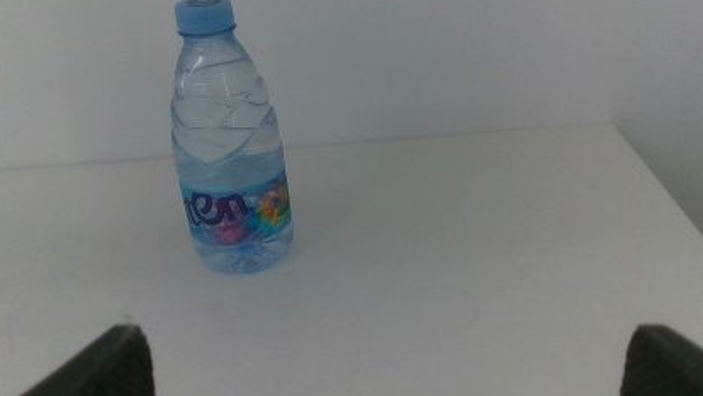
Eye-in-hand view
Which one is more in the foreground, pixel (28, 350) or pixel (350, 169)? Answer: pixel (28, 350)
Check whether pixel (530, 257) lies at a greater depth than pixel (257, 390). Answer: yes
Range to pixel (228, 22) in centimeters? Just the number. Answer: 43.1
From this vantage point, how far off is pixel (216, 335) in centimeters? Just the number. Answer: 42.8
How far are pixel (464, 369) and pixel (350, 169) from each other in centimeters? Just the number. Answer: 24.8
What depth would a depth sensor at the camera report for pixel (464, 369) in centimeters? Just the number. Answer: 39.7
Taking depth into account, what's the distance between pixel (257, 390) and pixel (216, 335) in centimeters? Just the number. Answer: 5.2
